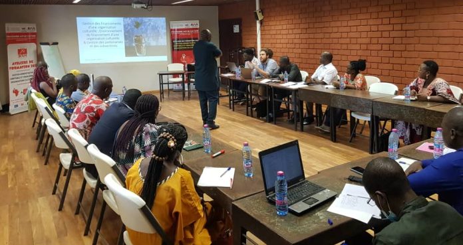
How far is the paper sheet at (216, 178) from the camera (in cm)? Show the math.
Edge pixels: (200, 176), (234, 177)
Actual size ~ 20.0 cm
Size in pixels = sqrt((234 - 200)**2 + (177 - 176)**2) = 34 px
Focal length ~ 390 px
Distance = focal length * actual size / size in pixels = 390 * 20.0 / 34 = 229.4 cm
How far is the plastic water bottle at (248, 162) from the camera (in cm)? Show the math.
Edge pixels: (246, 142), (249, 177)
Actual size ~ 21.4 cm
Size in pixels = sqrt((249 - 246)**2 + (177 - 142)**2) = 35 px
Distance = focal length * actual size / size in pixels = 390 * 21.4 / 35 = 238.5 cm
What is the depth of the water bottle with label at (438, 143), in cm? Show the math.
Edge pixels: (438, 127), (438, 157)
Actual size ~ 19.3 cm
Size in pixels = 157 - 127 = 30 px
Distance = focal length * actual size / size in pixels = 390 * 19.3 / 30 = 250.9 cm
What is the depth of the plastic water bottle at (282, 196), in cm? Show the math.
Edge pixels: (280, 170), (282, 215)
Actual size ~ 21.3 cm
Size in pixels = sqrt((282 - 280)**2 + (215 - 170)**2) = 45 px
Distance = focal length * actual size / size in pixels = 390 * 21.3 / 45 = 184.6 cm
